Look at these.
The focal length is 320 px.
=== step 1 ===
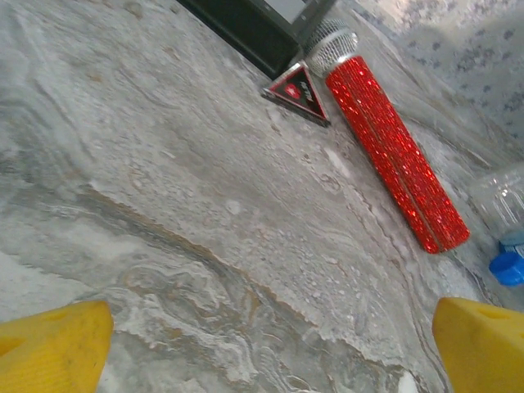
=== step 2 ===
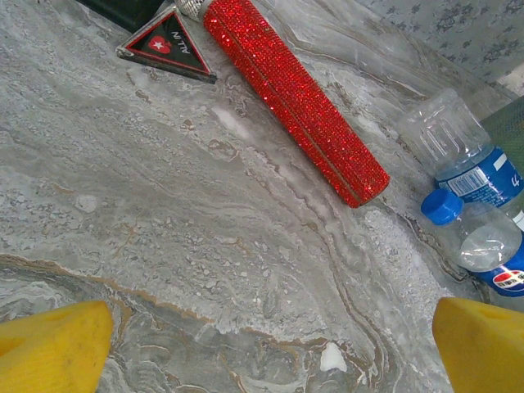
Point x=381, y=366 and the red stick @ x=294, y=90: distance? 8.1 in
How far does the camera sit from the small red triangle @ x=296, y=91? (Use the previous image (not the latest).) 11.0 in
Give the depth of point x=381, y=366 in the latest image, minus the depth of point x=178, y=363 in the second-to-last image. 2.5 in
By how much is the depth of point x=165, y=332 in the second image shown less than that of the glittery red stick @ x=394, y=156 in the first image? 4.1 in
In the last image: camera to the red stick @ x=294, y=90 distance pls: 9.2 in
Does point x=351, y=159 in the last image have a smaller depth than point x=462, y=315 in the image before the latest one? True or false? False
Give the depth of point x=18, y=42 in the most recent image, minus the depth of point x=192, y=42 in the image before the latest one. -2.6 in
